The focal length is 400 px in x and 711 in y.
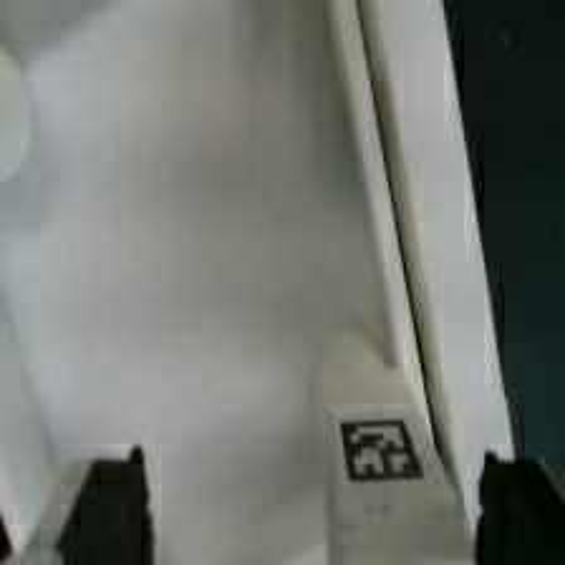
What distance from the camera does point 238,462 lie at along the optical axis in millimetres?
181

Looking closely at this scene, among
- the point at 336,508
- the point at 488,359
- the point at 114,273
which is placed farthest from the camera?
the point at 114,273

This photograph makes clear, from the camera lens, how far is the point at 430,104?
0.134 m

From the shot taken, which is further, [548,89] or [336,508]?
[548,89]

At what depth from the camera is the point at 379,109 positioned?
13.7cm

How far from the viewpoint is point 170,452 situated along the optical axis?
0.181m

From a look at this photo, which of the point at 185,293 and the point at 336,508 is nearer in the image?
the point at 336,508

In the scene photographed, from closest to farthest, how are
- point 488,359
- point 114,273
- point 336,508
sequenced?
1. point 336,508
2. point 488,359
3. point 114,273

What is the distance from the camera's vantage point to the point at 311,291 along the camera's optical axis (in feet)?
0.557

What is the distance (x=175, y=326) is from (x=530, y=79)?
0.157 meters

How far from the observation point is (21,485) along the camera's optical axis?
0.543 feet

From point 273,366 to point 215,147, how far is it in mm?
58

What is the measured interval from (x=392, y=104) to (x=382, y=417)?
59 mm

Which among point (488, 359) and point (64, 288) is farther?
point (64, 288)

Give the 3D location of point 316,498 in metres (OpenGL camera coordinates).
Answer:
(0.013, -0.055, -0.176)

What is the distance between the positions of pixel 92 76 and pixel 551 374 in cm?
20.6

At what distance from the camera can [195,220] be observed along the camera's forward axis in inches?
6.56

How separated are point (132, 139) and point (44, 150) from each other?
37mm

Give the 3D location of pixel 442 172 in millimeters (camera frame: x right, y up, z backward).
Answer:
(54, 20, -137)

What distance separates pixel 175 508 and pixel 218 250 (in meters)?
0.072

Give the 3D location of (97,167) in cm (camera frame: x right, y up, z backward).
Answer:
(-7.8, 2.5, -16.4)

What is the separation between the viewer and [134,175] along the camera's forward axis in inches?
6.47

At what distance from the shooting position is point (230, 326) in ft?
0.566
